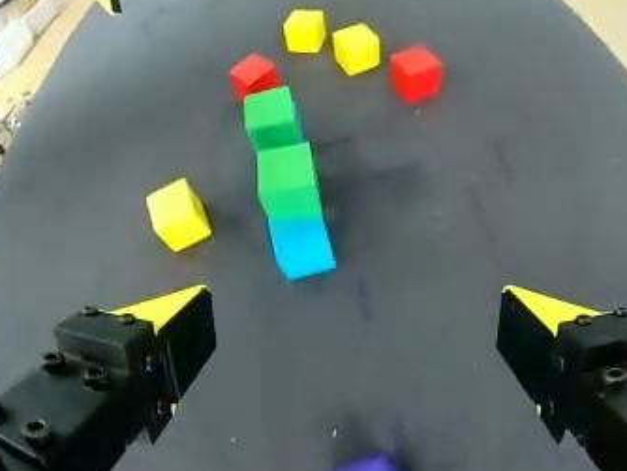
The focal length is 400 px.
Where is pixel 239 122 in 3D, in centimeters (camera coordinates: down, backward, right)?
(-9.0, -31.4, -6.2)

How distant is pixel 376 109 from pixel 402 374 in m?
0.198

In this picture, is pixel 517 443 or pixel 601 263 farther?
pixel 601 263

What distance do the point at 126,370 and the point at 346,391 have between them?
15.5 centimetres

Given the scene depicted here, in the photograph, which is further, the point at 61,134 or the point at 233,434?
the point at 61,134

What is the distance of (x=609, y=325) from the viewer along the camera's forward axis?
0.064 metres

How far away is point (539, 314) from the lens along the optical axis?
0.082 metres

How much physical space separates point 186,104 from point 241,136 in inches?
3.07

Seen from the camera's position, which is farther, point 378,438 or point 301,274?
point 301,274

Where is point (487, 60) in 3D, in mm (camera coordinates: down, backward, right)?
(-154, -306, 155)

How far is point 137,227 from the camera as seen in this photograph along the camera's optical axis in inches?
10.95

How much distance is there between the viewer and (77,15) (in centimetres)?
228.1

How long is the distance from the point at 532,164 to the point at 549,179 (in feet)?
0.056

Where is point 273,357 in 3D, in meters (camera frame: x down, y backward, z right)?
(0.070, -0.219, -0.024)

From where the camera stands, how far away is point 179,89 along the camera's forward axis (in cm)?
35.1

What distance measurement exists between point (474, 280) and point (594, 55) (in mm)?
277

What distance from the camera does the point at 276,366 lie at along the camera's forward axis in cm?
21.6

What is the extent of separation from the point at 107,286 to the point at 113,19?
0.426 m

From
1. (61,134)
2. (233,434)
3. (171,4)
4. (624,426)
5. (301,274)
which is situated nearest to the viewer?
(624,426)

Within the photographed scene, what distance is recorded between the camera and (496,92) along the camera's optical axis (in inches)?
11.20

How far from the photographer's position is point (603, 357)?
0.059 metres

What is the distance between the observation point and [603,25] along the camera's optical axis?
140.8cm

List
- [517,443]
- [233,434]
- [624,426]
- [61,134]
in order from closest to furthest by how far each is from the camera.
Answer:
[624,426], [517,443], [233,434], [61,134]
